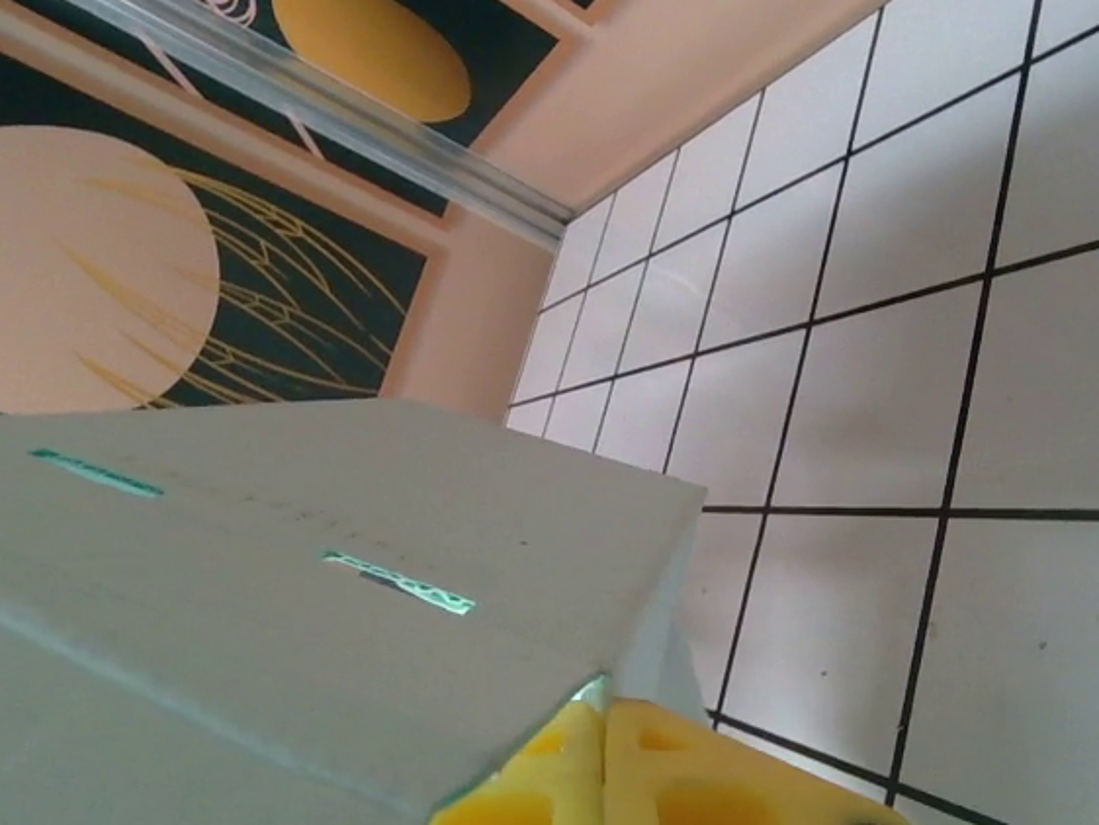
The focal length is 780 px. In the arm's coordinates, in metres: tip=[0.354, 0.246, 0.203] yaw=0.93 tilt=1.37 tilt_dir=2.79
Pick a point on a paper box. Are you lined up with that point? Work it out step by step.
Paper box: pixel (263, 630)
Going straight down, the gripper lands at: (603, 746)
Offset right in the image ≈ -0.013 m
Offset up in the image ≈ 0.009 m
Image right, in the arm's axes = (cos(yaw), sin(yaw)) = (cos(0.93), sin(0.93)) = (0.598, 0.802)
Image up, in the arm's axes = (-sin(yaw), cos(yaw)) = (-0.802, 0.598)
Move = offset right · image right + offset up · image up = -0.013 · (0.598, 0.802) + 0.009 · (-0.802, 0.598) = (-0.015, -0.005) m
Target = tip + move = (0.354, 0.246) + (-0.015, -0.005) = (0.339, 0.241) m
Length of the move = √((-0.015)² + (-0.005)²) = 0.016 m
Lined up (within 0.02 m)? 0.016 < 0.02, so yes
